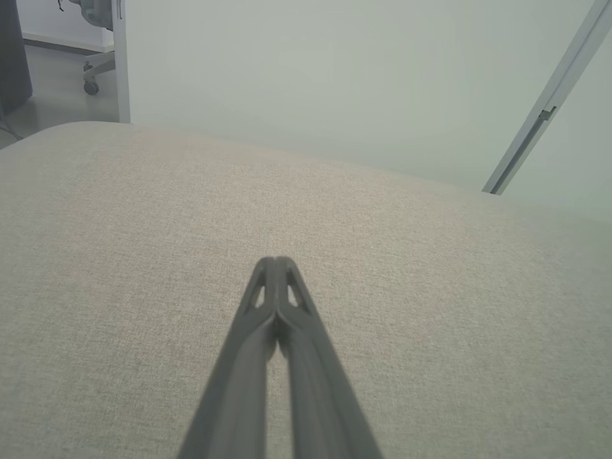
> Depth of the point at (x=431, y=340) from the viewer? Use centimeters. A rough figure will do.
approximately 25 cm
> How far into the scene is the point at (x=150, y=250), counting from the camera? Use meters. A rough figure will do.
approximately 0.24 m
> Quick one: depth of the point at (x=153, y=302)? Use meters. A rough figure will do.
approximately 0.21 m
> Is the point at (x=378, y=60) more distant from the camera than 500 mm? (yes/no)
yes
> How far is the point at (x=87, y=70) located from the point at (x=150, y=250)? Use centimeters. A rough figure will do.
approximately 209 cm
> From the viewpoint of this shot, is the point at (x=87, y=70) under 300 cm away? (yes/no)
yes
